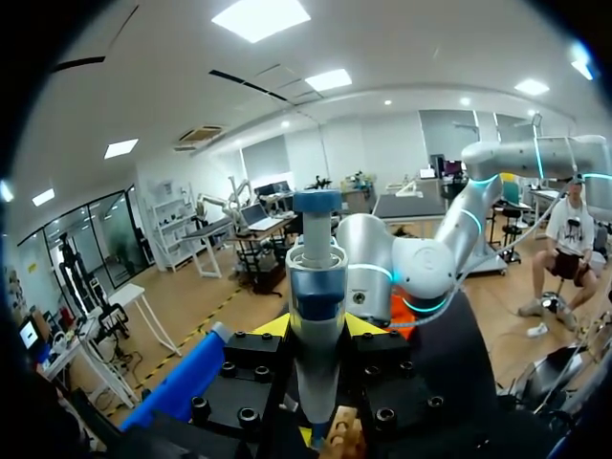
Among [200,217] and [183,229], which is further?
[183,229]

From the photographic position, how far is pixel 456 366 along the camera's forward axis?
1.111 ft

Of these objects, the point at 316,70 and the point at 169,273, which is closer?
the point at 316,70

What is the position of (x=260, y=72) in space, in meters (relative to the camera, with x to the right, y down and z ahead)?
(-0.648, -1.983, 1.735)

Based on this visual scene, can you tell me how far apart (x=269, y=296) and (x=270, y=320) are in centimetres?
43.8

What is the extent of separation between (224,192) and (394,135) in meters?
4.887

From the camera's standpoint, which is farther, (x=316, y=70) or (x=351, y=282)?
(x=316, y=70)

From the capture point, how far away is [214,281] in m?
2.843

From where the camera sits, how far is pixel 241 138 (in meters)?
4.354

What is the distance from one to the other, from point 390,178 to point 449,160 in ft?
5.627

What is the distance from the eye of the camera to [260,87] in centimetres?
216.9

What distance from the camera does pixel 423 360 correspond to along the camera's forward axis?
0.398 meters

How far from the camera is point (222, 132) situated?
367.9 cm

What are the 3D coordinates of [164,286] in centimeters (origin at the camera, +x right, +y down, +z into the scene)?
(-275.4, 86.6, 290.5)

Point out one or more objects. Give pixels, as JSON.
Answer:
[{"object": "pipette", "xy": [315, 288]}]

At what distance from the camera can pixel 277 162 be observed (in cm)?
558.6

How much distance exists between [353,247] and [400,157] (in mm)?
4981

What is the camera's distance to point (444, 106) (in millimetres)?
3270
